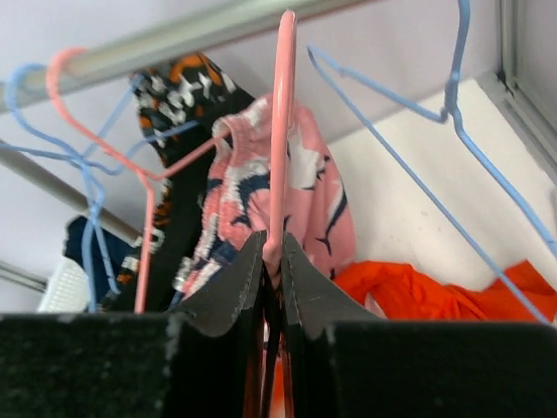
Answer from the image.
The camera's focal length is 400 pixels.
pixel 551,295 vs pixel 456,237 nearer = Pixel 551,295.
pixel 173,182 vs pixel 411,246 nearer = Pixel 173,182.
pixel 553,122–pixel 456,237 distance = 238 millimetres.
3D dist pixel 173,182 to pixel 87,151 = 313 millimetres.
